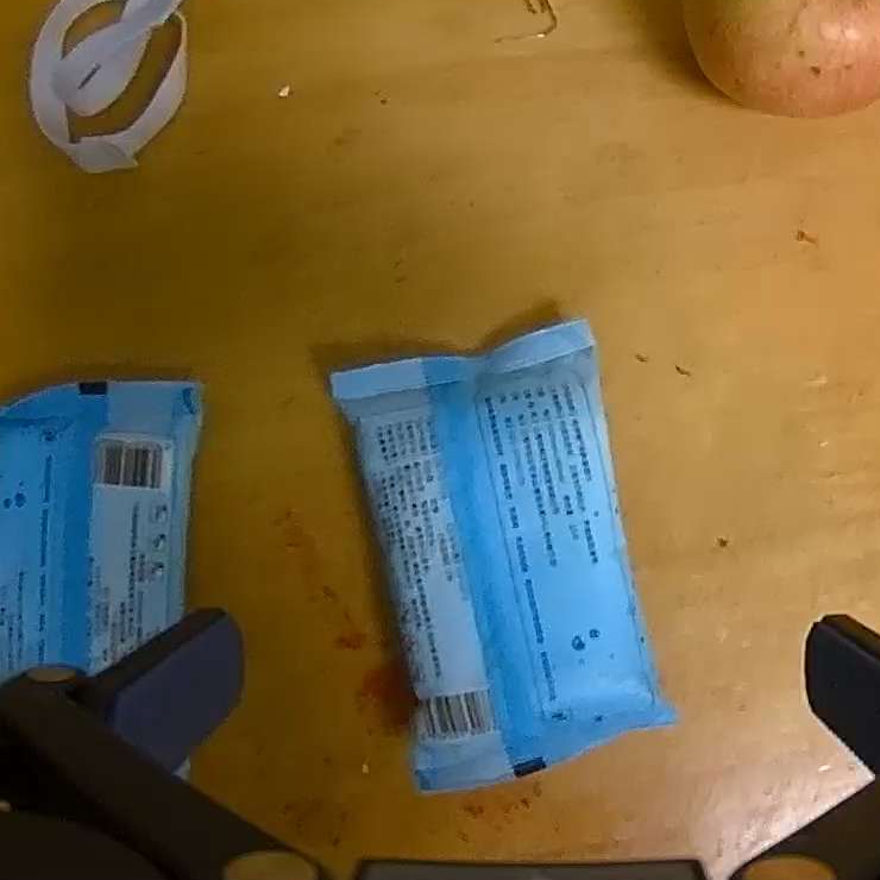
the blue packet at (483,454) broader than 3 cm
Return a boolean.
True
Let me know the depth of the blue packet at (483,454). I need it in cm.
~24.1 cm
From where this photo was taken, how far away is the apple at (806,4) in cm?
~21.7 cm
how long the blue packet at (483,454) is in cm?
~12.1 cm
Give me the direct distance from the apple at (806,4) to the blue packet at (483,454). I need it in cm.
~15.5 cm
